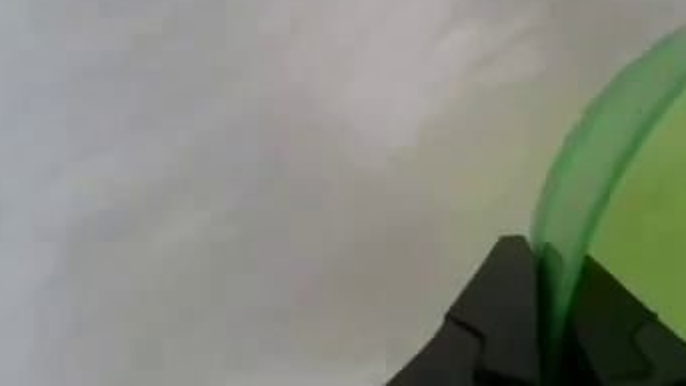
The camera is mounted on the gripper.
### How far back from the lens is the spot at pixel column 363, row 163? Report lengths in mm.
Approximately 165 mm

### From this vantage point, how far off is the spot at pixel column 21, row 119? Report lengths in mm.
Approximately 152 mm

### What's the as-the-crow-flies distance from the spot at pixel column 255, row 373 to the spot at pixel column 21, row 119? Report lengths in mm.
Approximately 77 mm

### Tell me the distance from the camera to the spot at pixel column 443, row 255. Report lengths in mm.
Approximately 169 mm

